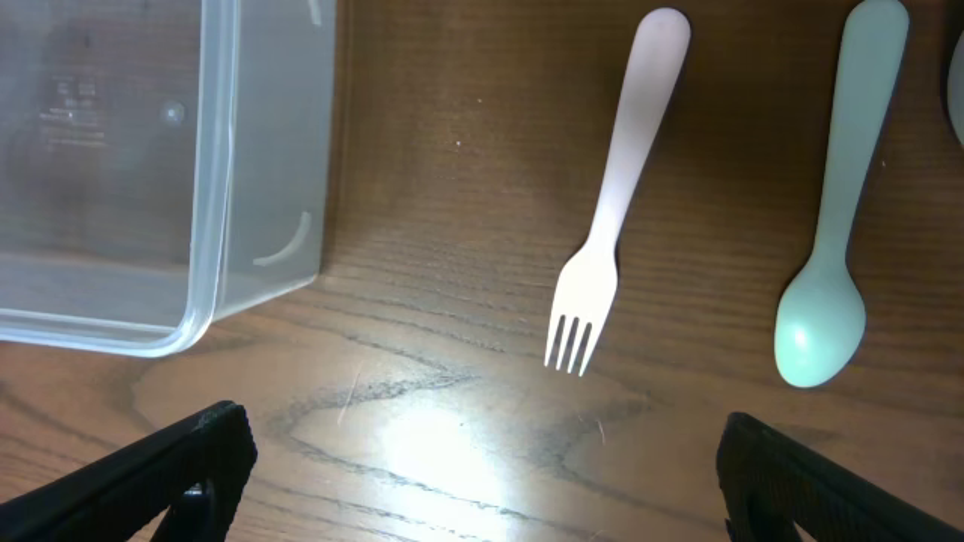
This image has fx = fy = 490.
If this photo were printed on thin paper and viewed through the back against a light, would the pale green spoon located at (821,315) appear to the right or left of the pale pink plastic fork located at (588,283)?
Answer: left
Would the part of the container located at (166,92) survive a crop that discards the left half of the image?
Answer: no
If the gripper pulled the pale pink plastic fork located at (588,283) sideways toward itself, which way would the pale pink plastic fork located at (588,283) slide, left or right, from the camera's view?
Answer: left
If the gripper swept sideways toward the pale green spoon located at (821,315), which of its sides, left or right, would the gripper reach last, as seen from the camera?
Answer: right
